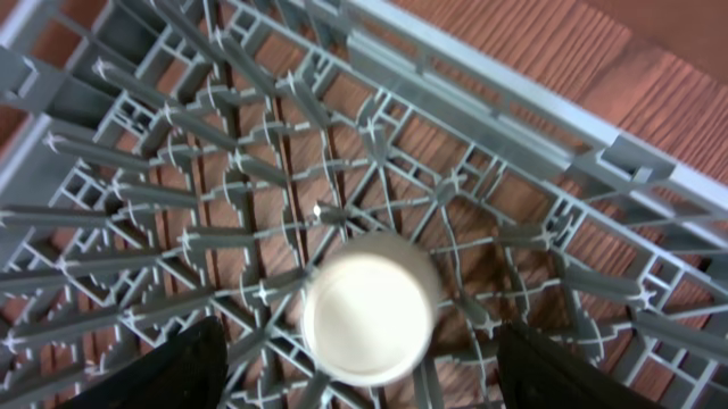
Quick one: lateral offset from the jaws to the white bowl @ (x=372, y=291), in centimeters? Return JSON. Positive means left. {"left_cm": -0.5}
What's the camera's distance to the white bowl @ (x=372, y=291), in centimeters? Return JSON. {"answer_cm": 15.7}
